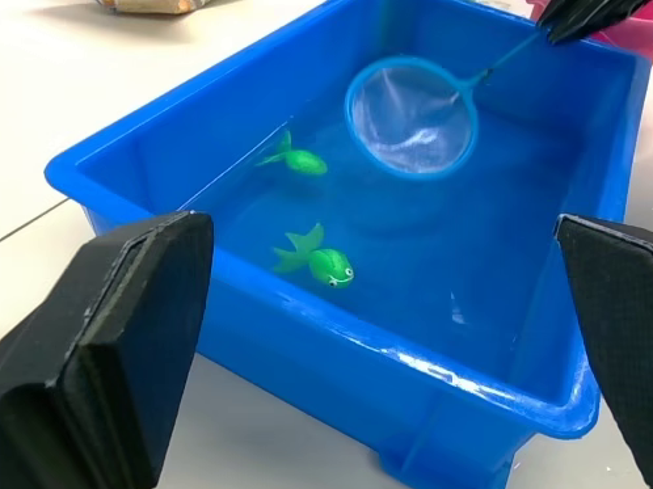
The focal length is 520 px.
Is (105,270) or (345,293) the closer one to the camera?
(105,270)

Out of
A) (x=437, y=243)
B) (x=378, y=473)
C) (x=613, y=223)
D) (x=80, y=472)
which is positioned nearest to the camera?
(x=80, y=472)

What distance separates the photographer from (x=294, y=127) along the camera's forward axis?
0.295m

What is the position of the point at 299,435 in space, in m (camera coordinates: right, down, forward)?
(-0.010, 0.072, 0.191)

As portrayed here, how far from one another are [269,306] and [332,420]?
6.7 cm

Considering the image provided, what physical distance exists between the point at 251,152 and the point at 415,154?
0.290 ft

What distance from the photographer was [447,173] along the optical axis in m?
0.277

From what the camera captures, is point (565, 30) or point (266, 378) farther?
point (565, 30)

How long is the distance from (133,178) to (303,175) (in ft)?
0.316

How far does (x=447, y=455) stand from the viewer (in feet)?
0.534

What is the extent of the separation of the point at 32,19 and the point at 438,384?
46.2 cm

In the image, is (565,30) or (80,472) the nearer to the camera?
(80,472)

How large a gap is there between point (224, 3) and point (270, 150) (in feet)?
0.890

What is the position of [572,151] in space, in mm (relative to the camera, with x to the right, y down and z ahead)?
(155, -59, 316)

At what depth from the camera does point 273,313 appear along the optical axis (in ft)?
0.498

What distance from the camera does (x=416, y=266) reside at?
0.240 m

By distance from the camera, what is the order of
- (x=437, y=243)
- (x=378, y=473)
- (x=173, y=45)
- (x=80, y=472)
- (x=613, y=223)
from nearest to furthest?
(x=80, y=472) → (x=613, y=223) → (x=378, y=473) → (x=437, y=243) → (x=173, y=45)

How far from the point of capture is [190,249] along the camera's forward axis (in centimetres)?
8.5

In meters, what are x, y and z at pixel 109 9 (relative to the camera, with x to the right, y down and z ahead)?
(-0.186, -0.201, 0.453)

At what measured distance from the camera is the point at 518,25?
0.293 metres

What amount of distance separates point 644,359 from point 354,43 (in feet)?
0.986

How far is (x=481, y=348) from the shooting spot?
0.214m

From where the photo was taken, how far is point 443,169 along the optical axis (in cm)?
27.5
